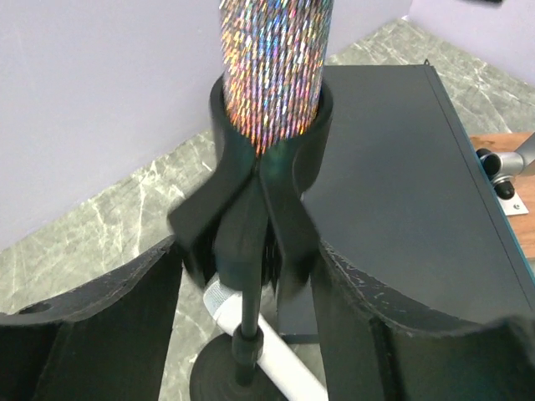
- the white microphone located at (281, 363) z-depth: 35 centimeters.
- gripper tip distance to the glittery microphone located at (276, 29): 8 centimeters.
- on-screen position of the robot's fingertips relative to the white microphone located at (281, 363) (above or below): Above.
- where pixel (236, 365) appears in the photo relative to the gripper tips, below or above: Below.
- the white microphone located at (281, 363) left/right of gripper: Right.
